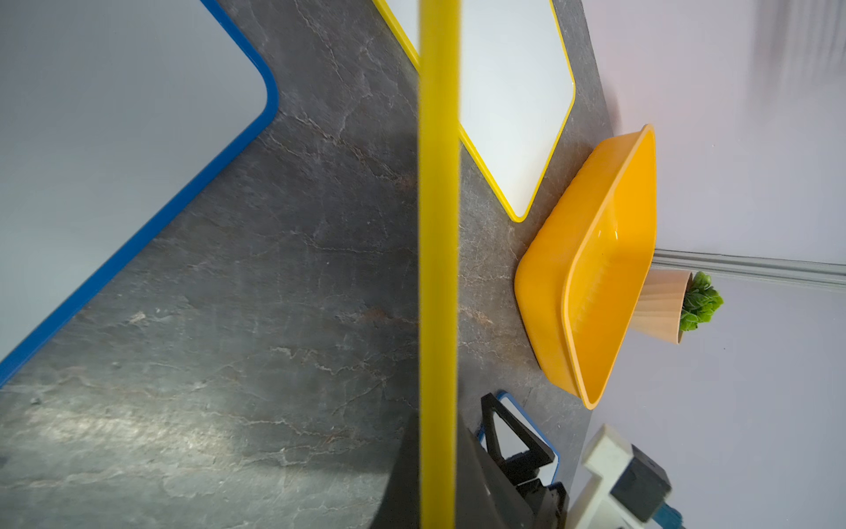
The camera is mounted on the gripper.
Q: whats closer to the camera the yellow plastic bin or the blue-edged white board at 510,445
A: blue-edged white board
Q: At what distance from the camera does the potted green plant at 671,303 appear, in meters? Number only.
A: 0.533
